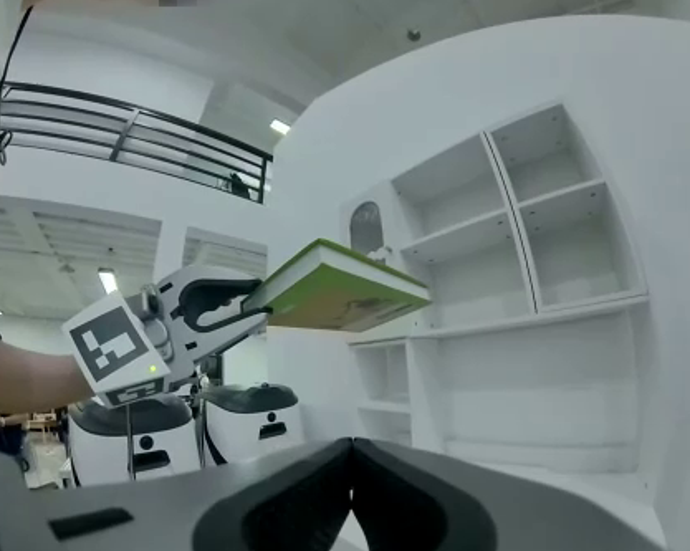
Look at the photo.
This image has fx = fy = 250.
What depth would a depth sensor at the camera report for the shelves seen at 546,250?
A) 41 centimeters
B) 74 centimeters
Answer: B
Is the book seen at 343,287 less than 20 centimeters away from where the picture was taken?
A) Yes
B) No
Answer: B
distance camera point 121,230
A) 235 centimeters
B) 1700 centimeters
C) 879 centimeters
D) 455 centimeters
Answer: A
